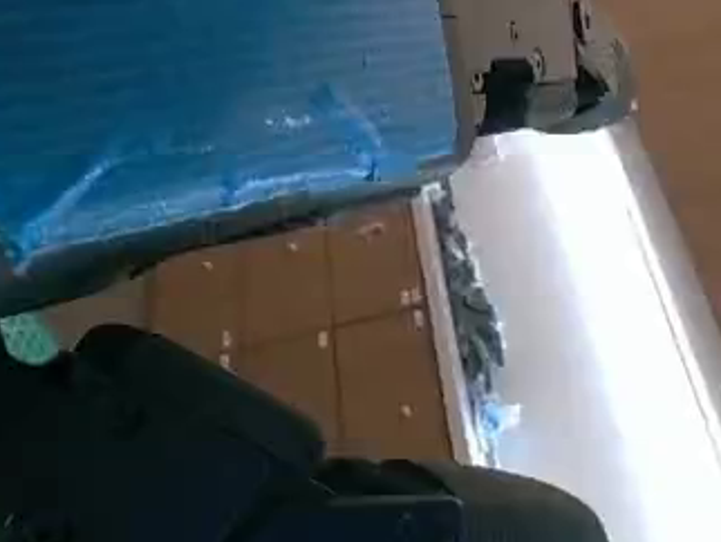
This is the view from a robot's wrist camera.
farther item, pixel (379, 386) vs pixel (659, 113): pixel (659, 113)
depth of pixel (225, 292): 2.66 m
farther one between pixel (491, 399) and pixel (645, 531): pixel (491, 399)
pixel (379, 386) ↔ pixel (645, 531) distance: 0.81 m
